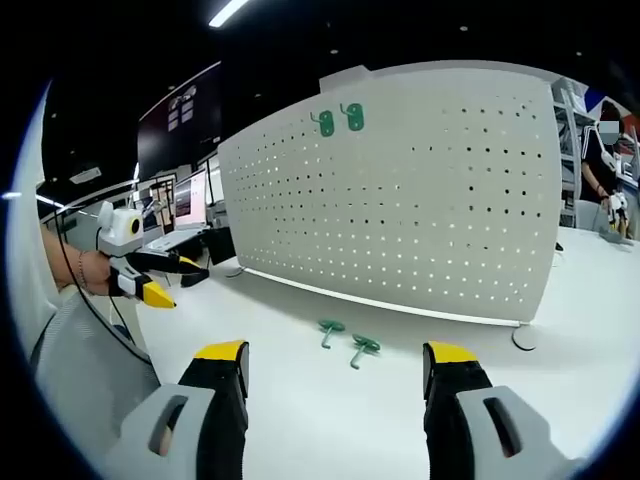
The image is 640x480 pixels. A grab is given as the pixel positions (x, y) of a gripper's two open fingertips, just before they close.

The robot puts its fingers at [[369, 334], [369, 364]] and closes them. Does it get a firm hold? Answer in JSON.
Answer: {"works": true}

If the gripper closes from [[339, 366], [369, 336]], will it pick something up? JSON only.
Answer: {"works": true}

